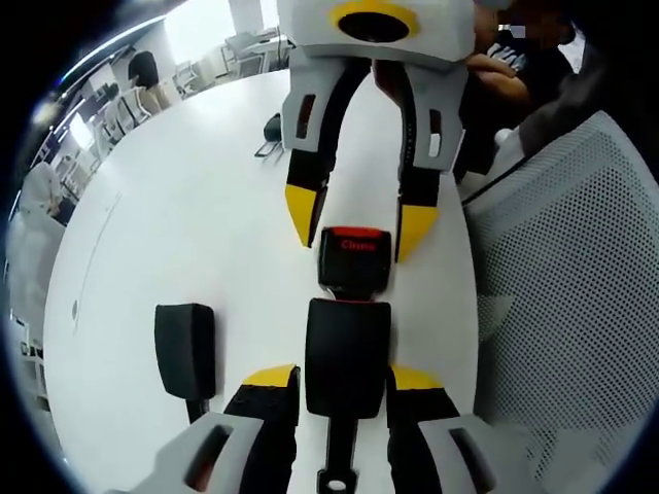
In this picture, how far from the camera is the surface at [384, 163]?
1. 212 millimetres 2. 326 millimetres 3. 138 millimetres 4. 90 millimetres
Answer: 1
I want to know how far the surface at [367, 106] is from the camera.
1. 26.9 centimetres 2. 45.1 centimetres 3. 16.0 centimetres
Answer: 1
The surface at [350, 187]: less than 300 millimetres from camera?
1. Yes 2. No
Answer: 1
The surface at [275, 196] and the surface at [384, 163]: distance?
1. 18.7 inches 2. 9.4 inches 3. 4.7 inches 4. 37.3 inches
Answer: 3
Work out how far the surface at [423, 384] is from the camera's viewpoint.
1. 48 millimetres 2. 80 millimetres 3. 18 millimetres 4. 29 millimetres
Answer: 2
